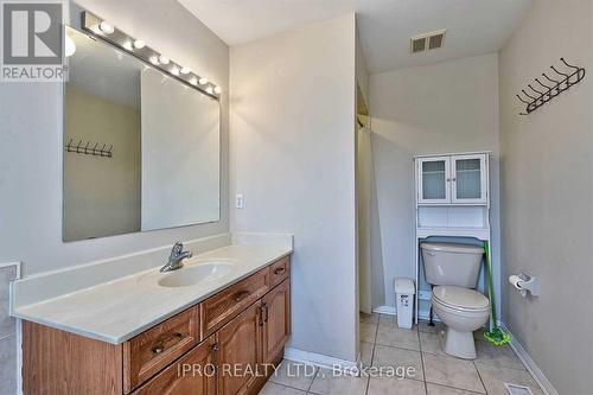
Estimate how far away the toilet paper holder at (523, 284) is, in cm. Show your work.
Opposite edges: (508, 281), (538, 281)
Physical size ≈ 19.9 cm
Size in the image = 538 - 508 = 30 px
Focal length ≈ 260 px
Distance = focal length · physical size / size in the image = 260 · 19.9 / 30 = 172.5 cm
